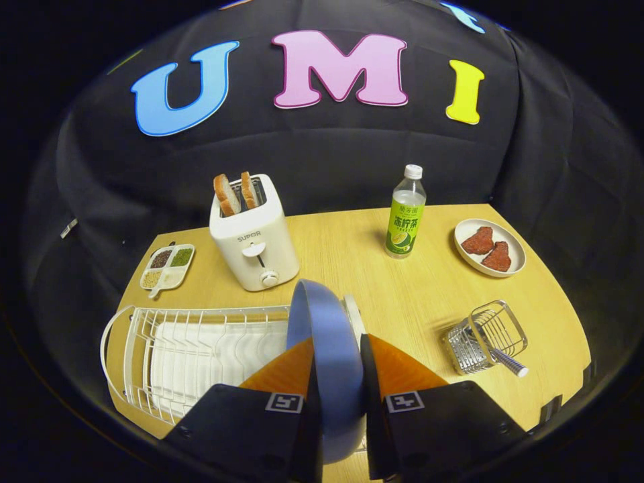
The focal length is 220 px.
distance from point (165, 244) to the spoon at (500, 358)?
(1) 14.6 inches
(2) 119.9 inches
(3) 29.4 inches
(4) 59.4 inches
3
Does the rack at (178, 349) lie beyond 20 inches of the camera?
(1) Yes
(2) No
2
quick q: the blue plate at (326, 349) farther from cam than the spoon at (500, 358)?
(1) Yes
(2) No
2
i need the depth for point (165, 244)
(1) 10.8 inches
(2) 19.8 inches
2
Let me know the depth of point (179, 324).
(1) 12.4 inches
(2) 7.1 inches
1
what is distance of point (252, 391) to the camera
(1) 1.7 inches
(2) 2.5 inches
2
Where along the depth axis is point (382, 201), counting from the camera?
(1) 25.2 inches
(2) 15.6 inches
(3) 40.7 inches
1
